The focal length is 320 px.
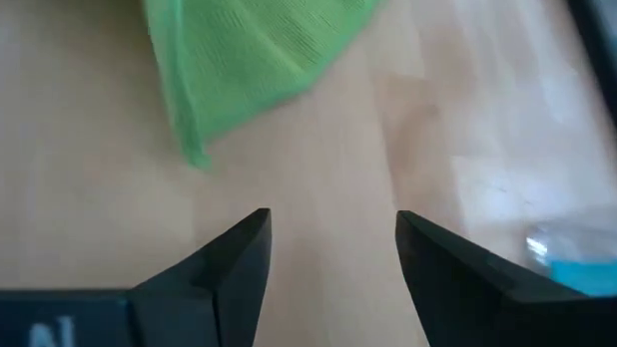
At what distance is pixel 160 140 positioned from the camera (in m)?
0.117

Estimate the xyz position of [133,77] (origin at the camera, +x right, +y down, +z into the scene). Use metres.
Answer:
(-0.064, -0.035, 0.119)

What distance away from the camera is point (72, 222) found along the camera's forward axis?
9.8cm

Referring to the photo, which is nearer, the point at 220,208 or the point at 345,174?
the point at 220,208

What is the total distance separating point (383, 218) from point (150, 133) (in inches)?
4.16

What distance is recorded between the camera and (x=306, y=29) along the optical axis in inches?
6.34

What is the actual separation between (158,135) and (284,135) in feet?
0.165

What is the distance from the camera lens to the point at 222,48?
135 mm

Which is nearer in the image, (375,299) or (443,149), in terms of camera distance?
(375,299)

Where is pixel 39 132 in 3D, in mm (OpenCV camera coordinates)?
(-84, -13, 101)

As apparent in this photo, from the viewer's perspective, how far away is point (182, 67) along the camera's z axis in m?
0.125

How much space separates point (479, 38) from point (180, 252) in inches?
10.20

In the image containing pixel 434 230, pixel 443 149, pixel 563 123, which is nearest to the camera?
pixel 434 230

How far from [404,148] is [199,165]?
10.7 centimetres

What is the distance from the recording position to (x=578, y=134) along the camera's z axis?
27.9 centimetres

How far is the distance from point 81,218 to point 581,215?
12.09 inches

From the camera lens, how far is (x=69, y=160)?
0.102 meters

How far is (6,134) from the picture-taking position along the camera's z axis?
3.81 inches

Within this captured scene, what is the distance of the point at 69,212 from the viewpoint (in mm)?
98

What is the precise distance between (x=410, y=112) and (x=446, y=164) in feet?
0.119

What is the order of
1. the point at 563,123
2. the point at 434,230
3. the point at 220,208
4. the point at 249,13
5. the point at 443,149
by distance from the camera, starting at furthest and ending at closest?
1. the point at 563,123
2. the point at 443,149
3. the point at 249,13
4. the point at 220,208
5. the point at 434,230

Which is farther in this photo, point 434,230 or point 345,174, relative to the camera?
point 345,174

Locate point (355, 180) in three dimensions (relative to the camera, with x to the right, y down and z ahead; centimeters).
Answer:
(2.2, 0.3, 15.2)
